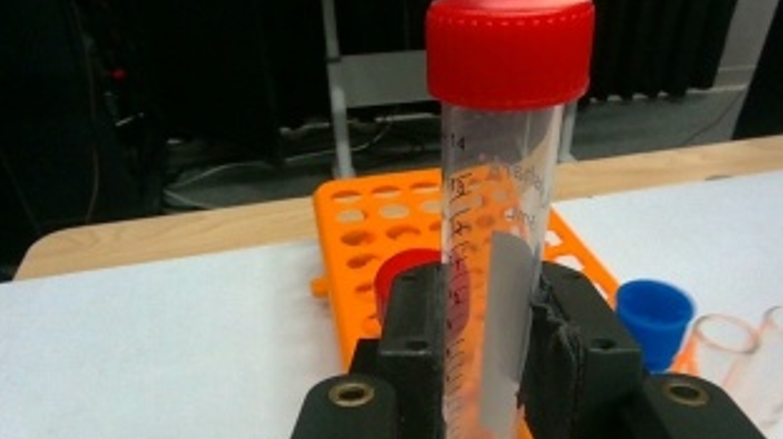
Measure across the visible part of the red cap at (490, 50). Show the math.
Actual size: about 1.9 cm
Edge pixels: (427, 50), (591, 50)
Size in the image = 591 - 427 = 164 px
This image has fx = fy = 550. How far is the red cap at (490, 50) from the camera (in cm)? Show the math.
Distance from the camera = focal length * actual size / size in the image = 550 * 1.9 / 164 = 6.4 cm
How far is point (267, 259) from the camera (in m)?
0.341
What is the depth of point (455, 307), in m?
0.081
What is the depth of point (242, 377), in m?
0.262
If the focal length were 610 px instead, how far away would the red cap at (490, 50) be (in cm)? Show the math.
Distance from the camera = focal length * actual size / size in the image = 610 * 1.9 / 164 = 7.1 cm
